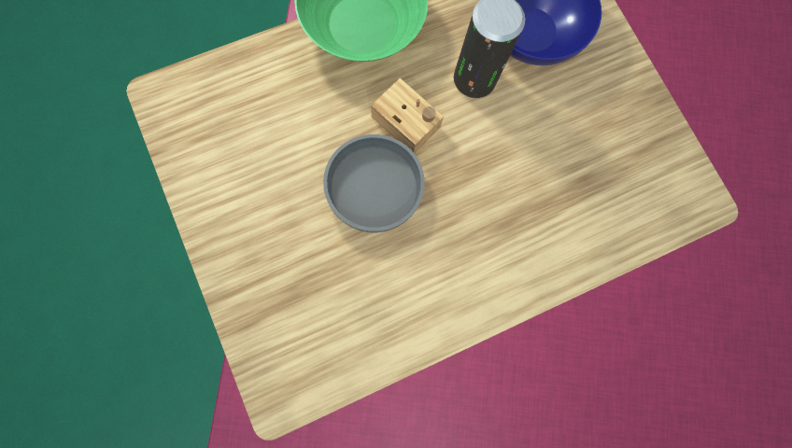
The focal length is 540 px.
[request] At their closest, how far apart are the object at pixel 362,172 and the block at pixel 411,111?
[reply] 0.6 cm
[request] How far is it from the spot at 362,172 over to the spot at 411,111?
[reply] 8.9 cm
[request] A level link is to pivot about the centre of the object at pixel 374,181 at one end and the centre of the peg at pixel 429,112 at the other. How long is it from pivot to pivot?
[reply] 9.8 cm
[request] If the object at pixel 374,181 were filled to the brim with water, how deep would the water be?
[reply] 2.2 cm
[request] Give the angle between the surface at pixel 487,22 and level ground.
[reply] 1 degree
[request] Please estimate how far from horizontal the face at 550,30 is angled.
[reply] 0 degrees
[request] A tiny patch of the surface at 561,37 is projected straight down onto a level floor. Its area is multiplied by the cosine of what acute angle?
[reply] 29 degrees
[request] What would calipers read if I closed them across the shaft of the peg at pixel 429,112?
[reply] 1.5 cm
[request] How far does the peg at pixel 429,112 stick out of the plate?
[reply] 1.1 cm
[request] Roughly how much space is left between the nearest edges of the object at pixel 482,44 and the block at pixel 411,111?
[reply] 5.0 cm
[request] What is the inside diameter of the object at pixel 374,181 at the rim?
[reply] 10.5 cm
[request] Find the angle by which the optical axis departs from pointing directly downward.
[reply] 13 degrees
